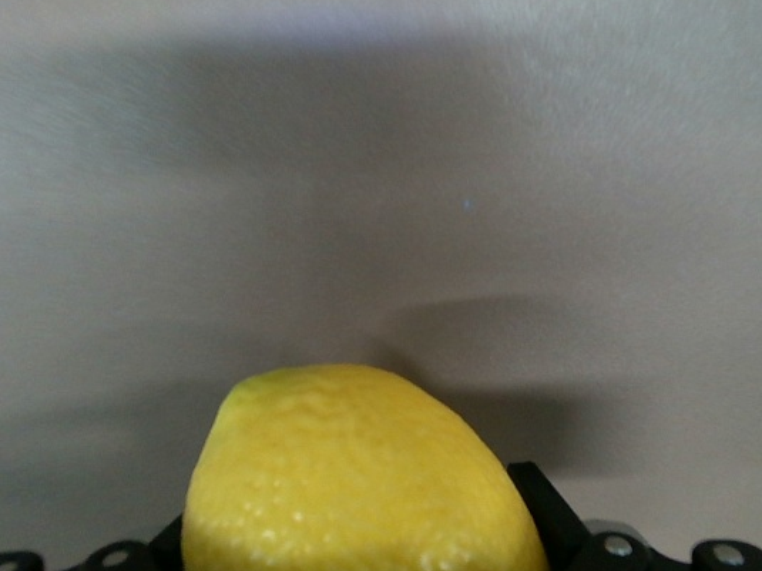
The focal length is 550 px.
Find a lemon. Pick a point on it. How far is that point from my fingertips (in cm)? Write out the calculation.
Where the fingertips would meet: pixel (388, 472), depth ~ 16.4 cm
Lemon: pixel (343, 493), depth ~ 10.2 cm
Ahead = object depth - fingertip depth = 10.2 - 16.4 = -6.2 cm
Right of the fingertips ~ -0.4 cm
Down from the fingertips ~ -1.9 cm
Total distance = sqrt(ahead**2 + right**2 + down**2) = sqrt((-6.2)**2 + (-0.4)**2 + (-1.9)**2) = 6.5 cm
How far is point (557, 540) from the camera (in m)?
0.111
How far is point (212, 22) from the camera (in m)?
0.140
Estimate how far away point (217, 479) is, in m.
0.109
